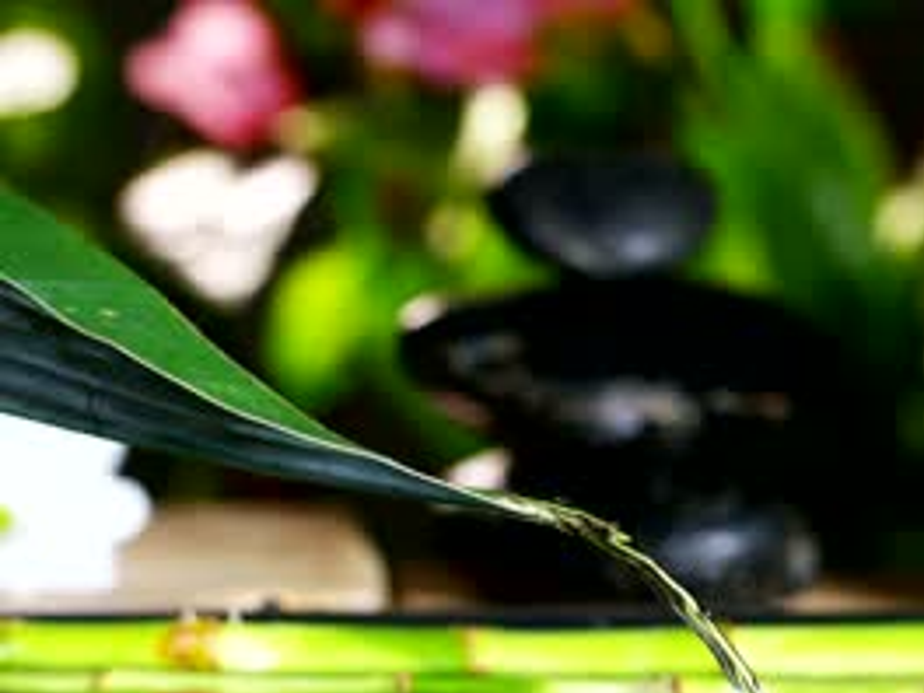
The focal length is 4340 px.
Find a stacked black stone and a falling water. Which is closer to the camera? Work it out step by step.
Stacked black stone: at (638, 386), depth ≈ 128.6 cm
Falling water: at (701, 631), depth ≈ 77.0 cm
Depths: 77.0 < 128.6
Closer: falling water
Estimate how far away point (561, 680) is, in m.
0.956
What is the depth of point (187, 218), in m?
1.660
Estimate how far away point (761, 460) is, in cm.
130.7
